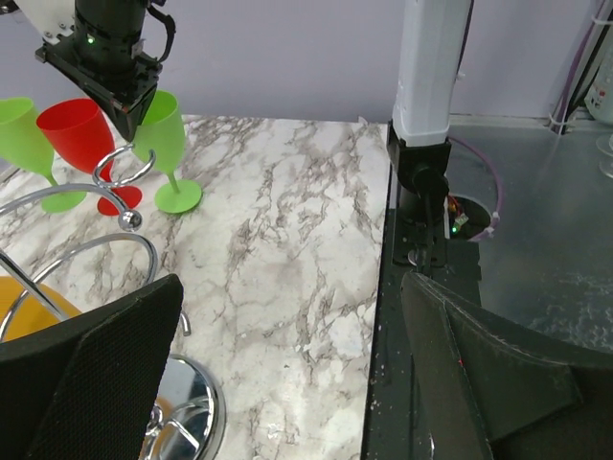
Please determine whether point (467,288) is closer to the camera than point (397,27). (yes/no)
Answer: yes
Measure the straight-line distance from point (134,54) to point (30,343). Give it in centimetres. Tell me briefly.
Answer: distance from point (134,54) to point (30,343) is roughly 38.3 cm
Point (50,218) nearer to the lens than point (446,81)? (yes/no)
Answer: no
